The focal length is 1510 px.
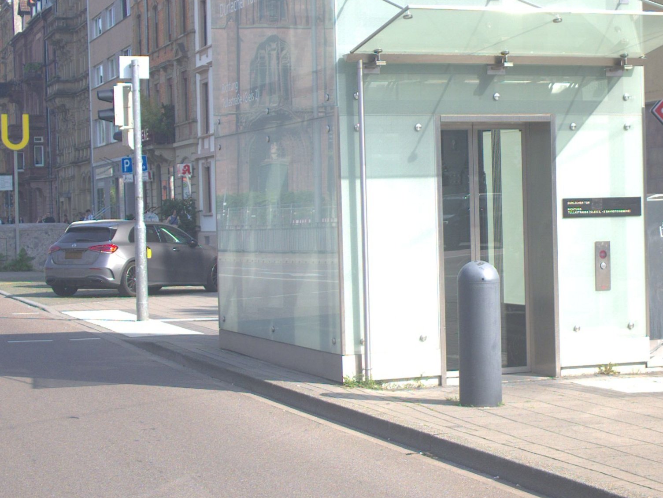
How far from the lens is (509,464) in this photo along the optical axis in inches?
349

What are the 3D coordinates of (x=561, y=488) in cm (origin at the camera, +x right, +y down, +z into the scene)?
(122, 125, 796)

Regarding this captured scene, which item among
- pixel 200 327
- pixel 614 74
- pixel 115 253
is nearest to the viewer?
pixel 614 74

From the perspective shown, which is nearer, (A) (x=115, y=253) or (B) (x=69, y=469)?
(B) (x=69, y=469)

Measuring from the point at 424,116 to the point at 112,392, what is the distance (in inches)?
146

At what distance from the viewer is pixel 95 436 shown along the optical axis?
10783 millimetres

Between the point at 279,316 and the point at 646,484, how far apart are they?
596cm

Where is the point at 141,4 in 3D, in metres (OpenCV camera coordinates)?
(-9.91, -12.70, 78.82)

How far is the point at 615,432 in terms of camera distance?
390 inches

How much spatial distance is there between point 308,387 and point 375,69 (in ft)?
9.06

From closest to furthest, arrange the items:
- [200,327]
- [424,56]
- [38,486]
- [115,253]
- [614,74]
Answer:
1. [38,486]
2. [424,56]
3. [614,74]
4. [200,327]
5. [115,253]

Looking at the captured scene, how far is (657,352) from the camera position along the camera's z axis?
12741 millimetres

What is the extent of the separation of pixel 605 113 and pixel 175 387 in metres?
4.51

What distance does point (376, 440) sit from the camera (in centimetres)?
1027

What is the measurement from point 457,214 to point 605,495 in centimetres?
459

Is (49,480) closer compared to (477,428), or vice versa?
(49,480)

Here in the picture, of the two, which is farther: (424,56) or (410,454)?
(424,56)

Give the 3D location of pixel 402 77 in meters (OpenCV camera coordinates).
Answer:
(0.56, -1.33, 11.78)

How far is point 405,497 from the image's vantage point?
27.7 feet

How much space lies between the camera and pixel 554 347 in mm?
12721

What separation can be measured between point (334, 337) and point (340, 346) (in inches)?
4.2

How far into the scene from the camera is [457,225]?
1219 cm

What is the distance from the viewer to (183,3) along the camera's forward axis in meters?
69.6
